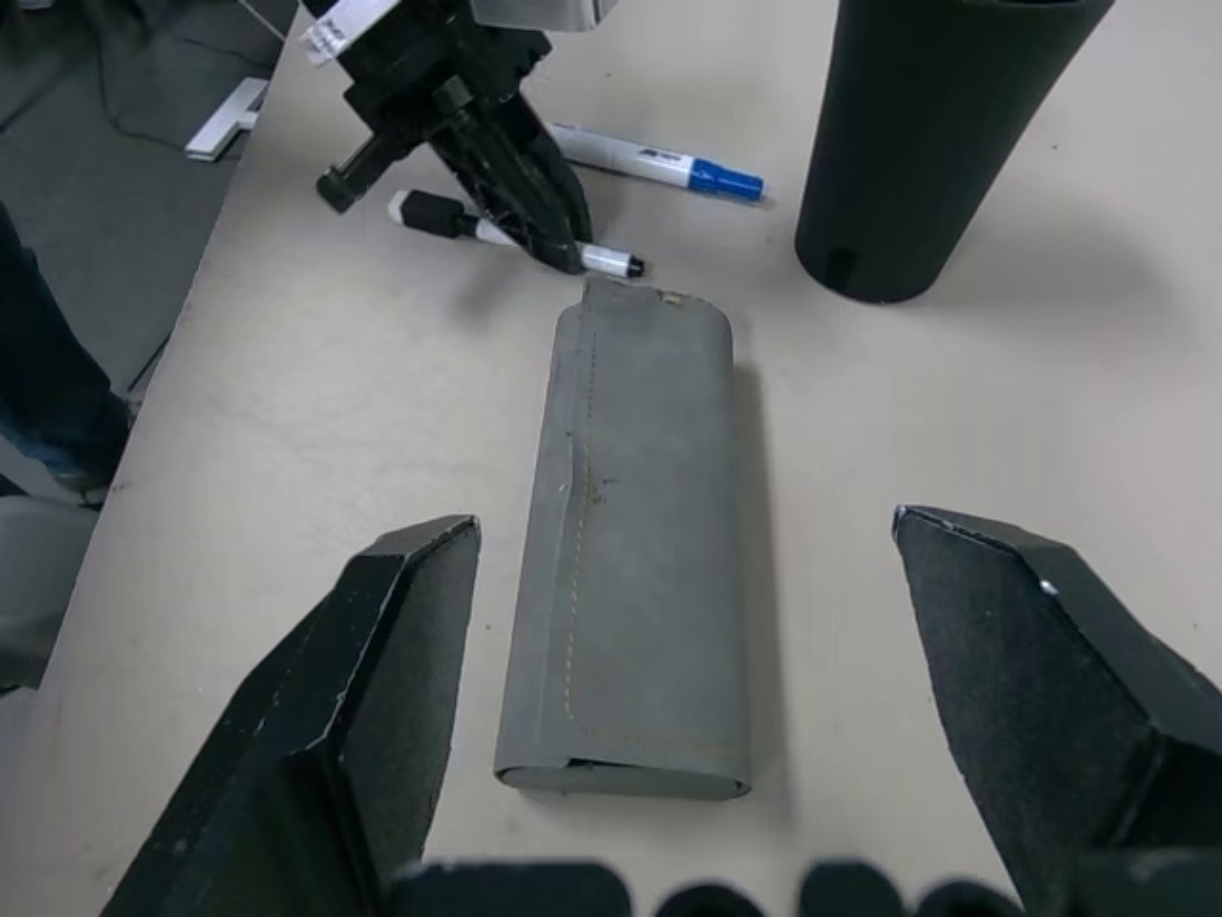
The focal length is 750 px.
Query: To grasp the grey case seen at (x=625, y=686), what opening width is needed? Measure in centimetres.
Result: Maybe 5.5 cm.
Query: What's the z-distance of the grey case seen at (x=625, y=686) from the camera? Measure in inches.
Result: It's about 6.7 in away.
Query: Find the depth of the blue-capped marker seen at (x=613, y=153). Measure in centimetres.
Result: Roughly 32.0 cm.
